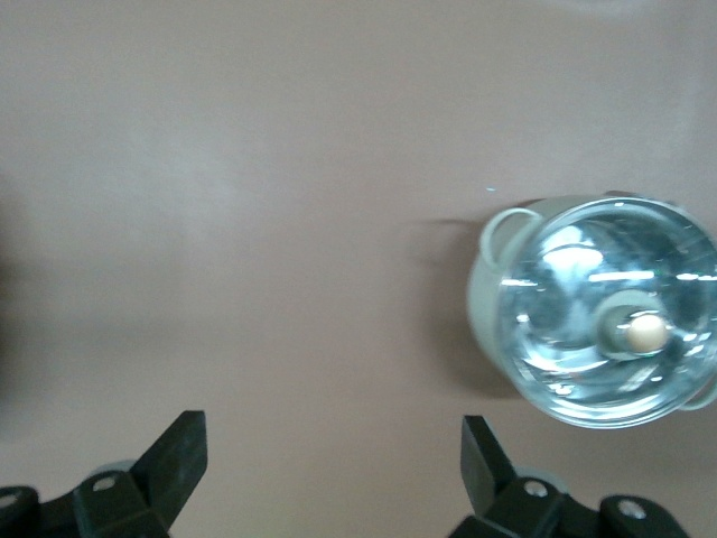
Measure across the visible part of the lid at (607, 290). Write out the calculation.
True size ≈ 24.3 cm
Edge pixels: (607, 198), (607, 427)
Apparent size = 427 - 198 = 229 px
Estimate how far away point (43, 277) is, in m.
0.591
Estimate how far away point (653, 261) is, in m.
0.503
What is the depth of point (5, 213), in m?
0.580
